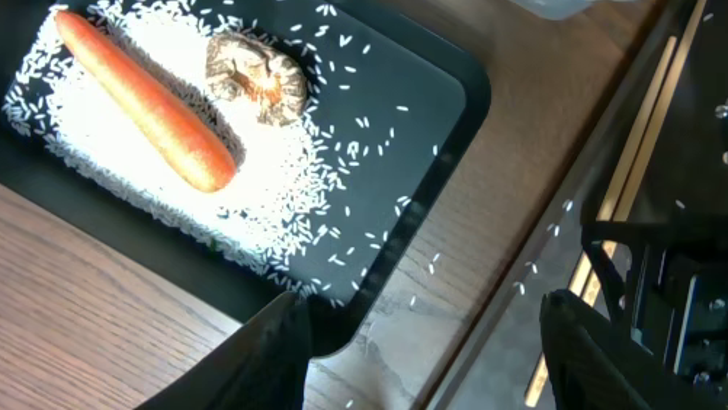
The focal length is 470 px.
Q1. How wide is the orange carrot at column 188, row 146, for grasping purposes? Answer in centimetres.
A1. My estimate is 2.4 cm.

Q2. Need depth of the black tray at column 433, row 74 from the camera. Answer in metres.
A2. It's roughly 0.286 m from the lens.

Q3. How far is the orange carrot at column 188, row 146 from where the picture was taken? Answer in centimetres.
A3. That's 26.0 cm.

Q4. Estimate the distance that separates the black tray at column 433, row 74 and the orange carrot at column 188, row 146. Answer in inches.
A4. About 5.7 in apart.

